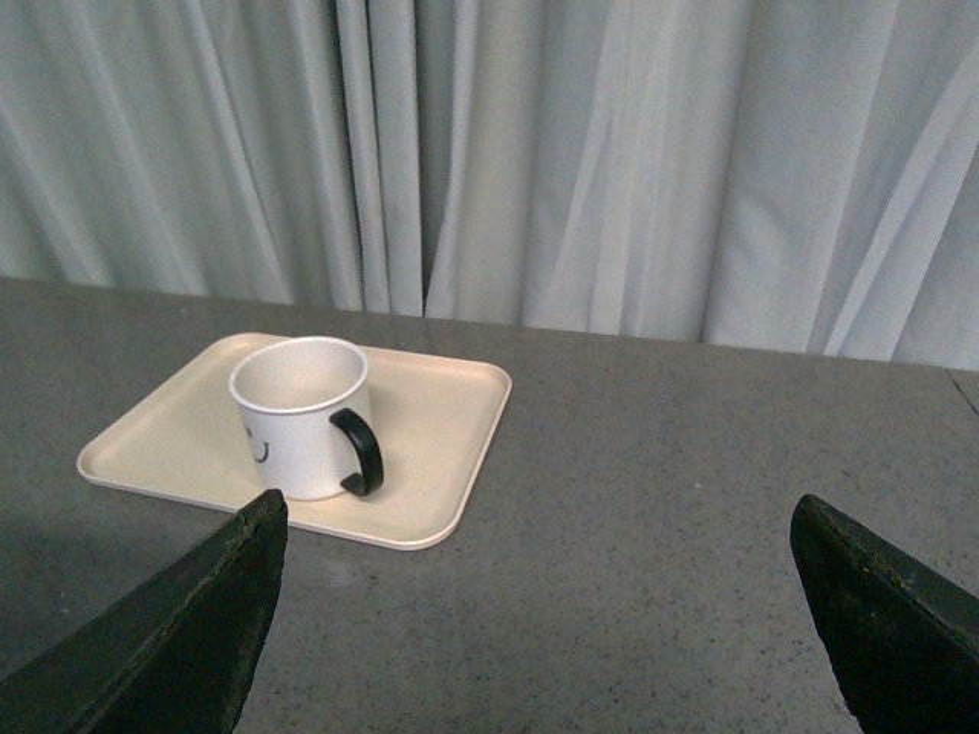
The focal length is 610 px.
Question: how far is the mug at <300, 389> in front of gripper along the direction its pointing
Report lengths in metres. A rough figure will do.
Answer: 0.33

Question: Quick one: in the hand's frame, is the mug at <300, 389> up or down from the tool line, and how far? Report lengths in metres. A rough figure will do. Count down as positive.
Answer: 0.18

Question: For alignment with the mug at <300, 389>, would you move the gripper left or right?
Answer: left

